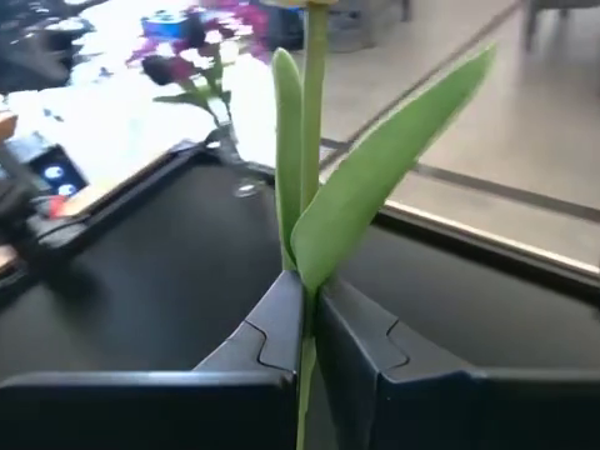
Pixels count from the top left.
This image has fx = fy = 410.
### How far is the surface at (226, 304) from where the picture was taken?
0.54 m

### Work out which of the surface at (529, 160) and the surface at (103, 298) is closer to the camera.
the surface at (103, 298)

### I want the one farther from the camera, the surface at (543, 151) or the surface at (429, 308).
the surface at (543, 151)

### How far does the camera sit from the surface at (495, 25)?
3.00 m

### Report the depth value at the surface at (514, 38).
2.78 m

